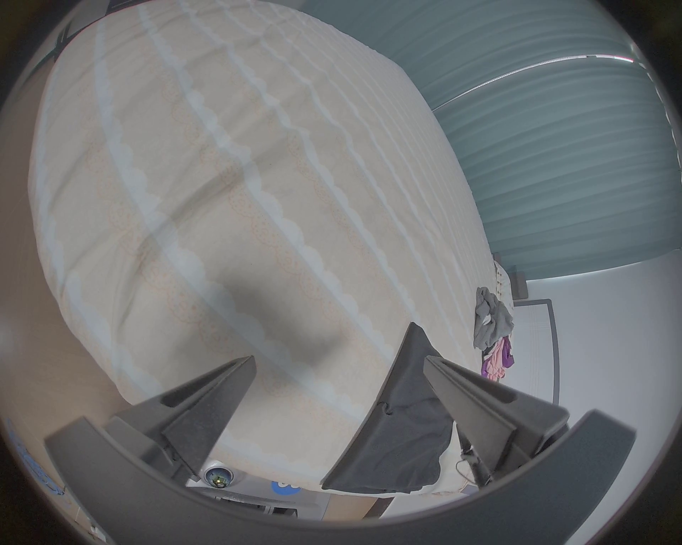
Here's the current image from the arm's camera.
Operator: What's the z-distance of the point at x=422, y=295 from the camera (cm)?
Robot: Estimated at 27.6 centimeters.
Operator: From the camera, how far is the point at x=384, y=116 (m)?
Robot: I'd say 0.310 meters.
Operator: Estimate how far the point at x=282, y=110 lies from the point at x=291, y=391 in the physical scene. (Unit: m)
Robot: Somewhere around 0.269 meters.
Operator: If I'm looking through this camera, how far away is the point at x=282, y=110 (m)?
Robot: Roughly 0.152 meters.
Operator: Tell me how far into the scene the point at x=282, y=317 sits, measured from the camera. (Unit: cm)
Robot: The point at x=282, y=317 sits about 13.6 centimeters away.
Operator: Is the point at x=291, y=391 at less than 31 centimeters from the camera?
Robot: Yes.
